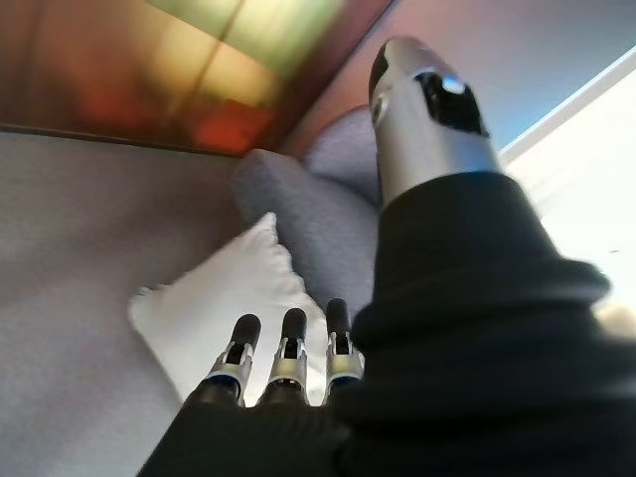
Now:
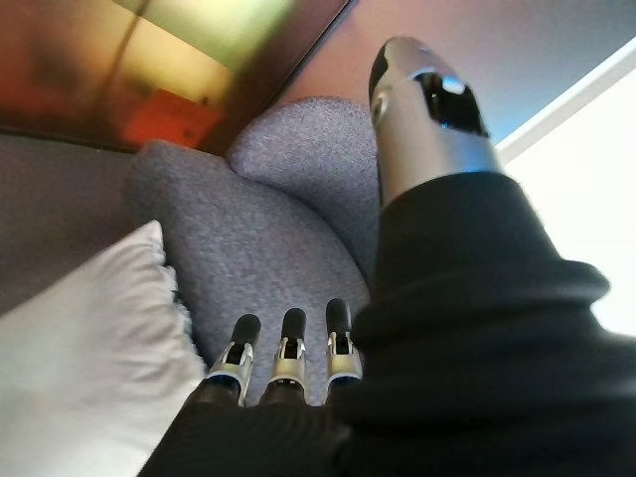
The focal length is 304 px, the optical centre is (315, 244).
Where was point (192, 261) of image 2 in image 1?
[299, 241]
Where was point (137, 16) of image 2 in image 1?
[219, 41]
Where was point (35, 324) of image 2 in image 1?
[201, 286]
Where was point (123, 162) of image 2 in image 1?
[198, 162]
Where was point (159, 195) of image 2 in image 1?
[265, 192]
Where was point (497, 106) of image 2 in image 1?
[520, 99]
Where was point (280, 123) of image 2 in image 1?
[342, 129]
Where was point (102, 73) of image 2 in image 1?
[189, 89]
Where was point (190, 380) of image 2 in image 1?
[318, 318]
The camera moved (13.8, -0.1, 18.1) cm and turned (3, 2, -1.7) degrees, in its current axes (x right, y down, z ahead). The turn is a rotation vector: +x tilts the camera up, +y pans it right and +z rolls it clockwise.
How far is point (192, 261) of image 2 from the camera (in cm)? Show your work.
Same point in image 1: (299, 241)
Lens distortion: small
Corrected for the turn = (299, 241) rotated by (-3, -2, 1.7) degrees = (288, 256)
Parallax in x = 288 - 192 = 96 px
Pixels from centre = 288 - 315 = -27 px
Depth = (focal length × move right - pixels from centre × move ahead) / parallax = (304 × 13.8 - (-27) × 18.1) / 96 = (4195.2 - (-488.7)) / 96 = 4683.9 / 96 = 48.8 cm
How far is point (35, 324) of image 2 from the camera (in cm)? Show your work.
Same point in image 1: (201, 286)
Lens distortion: small
Corrected for the turn = (201, 286) rotated by (-3, -2, 1.7) degrees = (186, 299)
Parallax in x = 186 - 35 = 151 px
Pixels from centre = 186 - 315 = -129 px
Depth = (focal length × move right - pixels from centre × move ahead) / parallax = (304 × 13.8 - (-129) × 18.1) / 151 = (4195.2 - (-2334.9)) / 151 = 6530.1 / 151 = 43.2 cm
